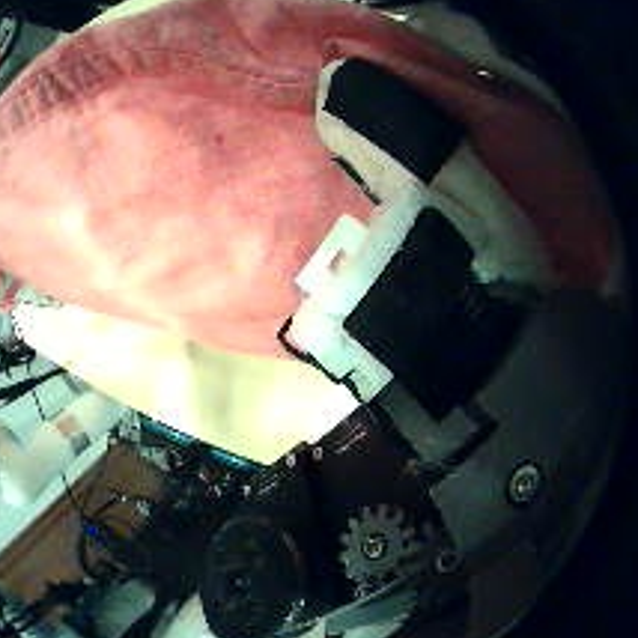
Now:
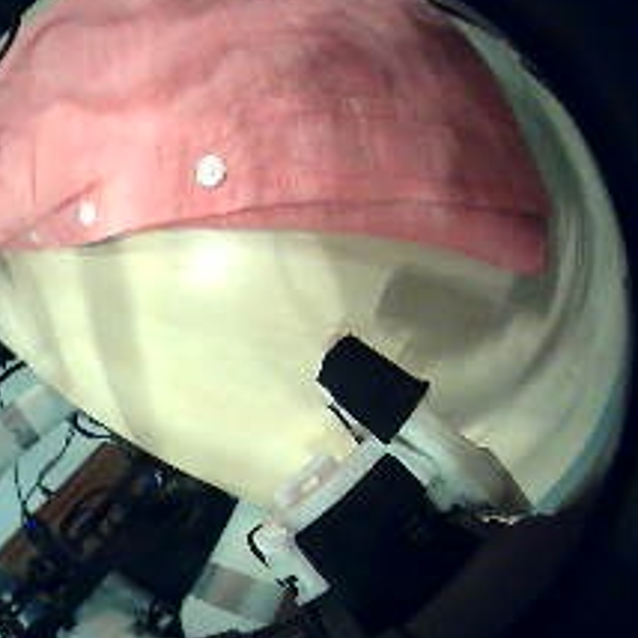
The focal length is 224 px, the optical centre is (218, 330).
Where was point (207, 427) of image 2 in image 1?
[301, 417]
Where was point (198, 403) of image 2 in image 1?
[301, 399]
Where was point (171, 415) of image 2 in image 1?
[271, 411]
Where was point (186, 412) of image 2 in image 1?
[287, 407]
